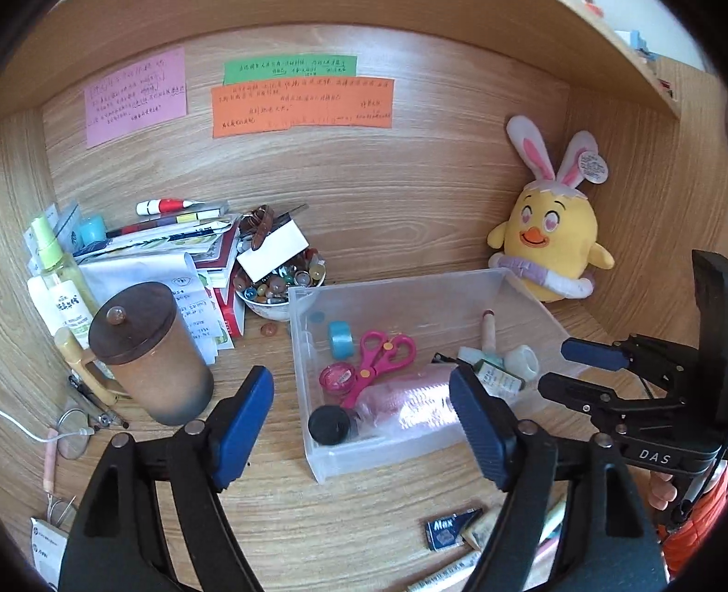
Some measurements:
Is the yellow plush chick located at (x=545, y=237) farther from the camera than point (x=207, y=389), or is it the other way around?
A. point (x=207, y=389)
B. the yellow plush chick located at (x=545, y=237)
B. the yellow plush chick located at (x=545, y=237)
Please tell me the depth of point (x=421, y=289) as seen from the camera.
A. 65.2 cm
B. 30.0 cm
B. 30.0 cm
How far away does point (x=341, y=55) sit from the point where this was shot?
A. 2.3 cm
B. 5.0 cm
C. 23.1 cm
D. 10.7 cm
C. 23.1 cm
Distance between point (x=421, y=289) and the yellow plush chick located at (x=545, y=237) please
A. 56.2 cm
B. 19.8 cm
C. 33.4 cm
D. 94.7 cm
B. 19.8 cm
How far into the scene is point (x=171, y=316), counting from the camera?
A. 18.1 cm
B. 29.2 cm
A. 18.1 cm
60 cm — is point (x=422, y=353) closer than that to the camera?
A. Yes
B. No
A. Yes
